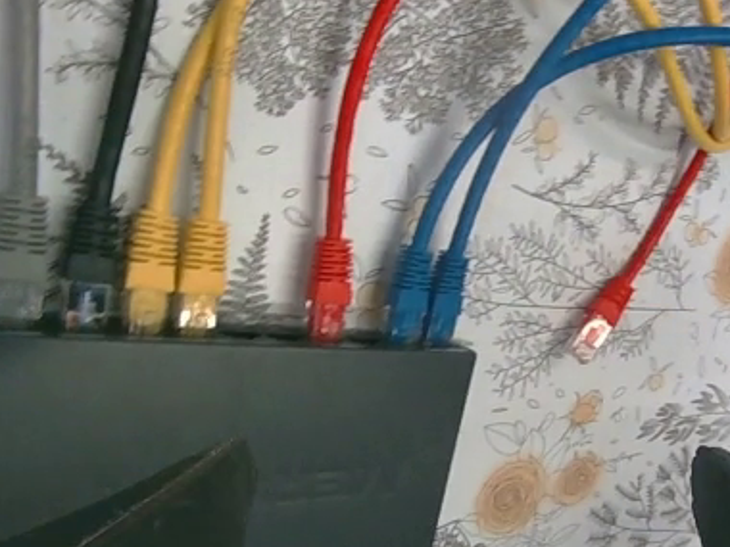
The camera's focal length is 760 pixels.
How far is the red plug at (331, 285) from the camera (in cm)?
25.3
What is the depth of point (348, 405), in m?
0.252
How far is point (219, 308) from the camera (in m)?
0.243
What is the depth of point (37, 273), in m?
0.195
